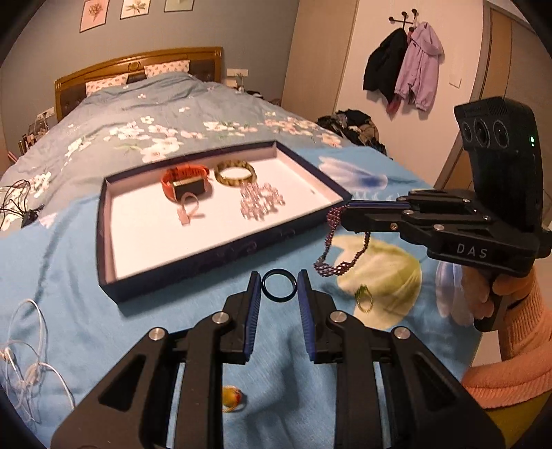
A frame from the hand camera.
* **nearer item, the point at (280, 84) vs the dark blue tray seen at (214, 255):** The dark blue tray seen at (214, 255).
* **the point at (414, 143) depth from viewpoint:** 129.5 cm.
* **the point at (396, 137) depth estimate:** 142.1 cm.
* **distance camera to the point at (421, 227):** 11.1 cm.
* **less depth (the point at (319, 290) vs the point at (227, 340)):** The point at (227, 340).
* **d(the point at (358, 197), the dark blue tray seen at (214, 255)):** 24.8 cm.
* **camera depth of the point at (358, 197):** 32.7 cm.
